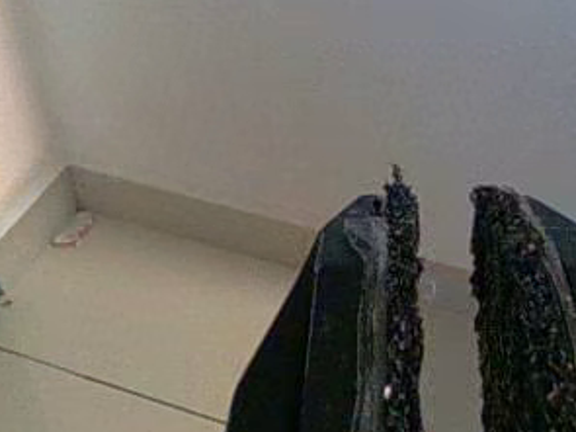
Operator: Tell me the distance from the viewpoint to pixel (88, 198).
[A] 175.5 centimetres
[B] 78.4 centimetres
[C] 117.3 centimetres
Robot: C
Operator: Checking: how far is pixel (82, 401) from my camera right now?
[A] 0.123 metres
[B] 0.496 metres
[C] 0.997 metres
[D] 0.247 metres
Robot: C
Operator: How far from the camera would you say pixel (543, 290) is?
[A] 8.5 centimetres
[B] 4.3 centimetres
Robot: A
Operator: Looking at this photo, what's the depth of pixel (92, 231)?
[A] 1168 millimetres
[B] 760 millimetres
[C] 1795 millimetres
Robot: A
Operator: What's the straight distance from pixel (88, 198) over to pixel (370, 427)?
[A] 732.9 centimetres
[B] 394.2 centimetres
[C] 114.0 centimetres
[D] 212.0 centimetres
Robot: C
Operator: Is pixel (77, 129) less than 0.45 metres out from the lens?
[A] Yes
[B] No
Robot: B
